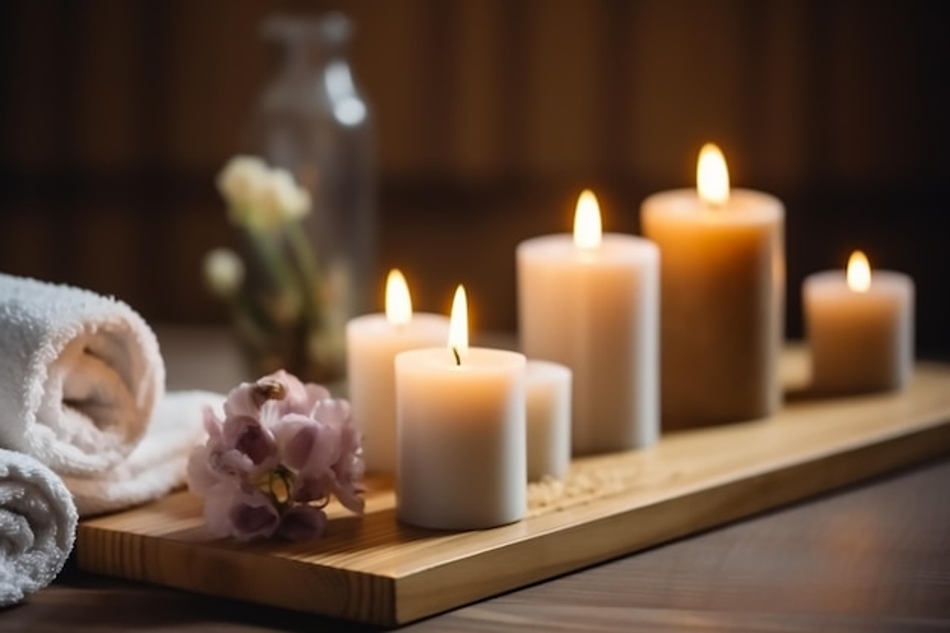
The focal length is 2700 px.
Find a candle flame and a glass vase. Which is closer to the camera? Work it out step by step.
Candle flame: pixel (459, 325), depth ≈ 121.9 cm
Glass vase: pixel (336, 185), depth ≈ 166.1 cm
Compare the depths: 121.9 < 166.1
Answer: candle flame
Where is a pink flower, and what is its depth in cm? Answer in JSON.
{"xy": [276, 460], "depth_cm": 117.0}
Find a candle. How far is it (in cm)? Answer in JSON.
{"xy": [720, 296], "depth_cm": 141.6}
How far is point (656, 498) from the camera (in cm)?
124.7
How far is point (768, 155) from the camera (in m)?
1.960
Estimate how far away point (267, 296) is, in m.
1.607
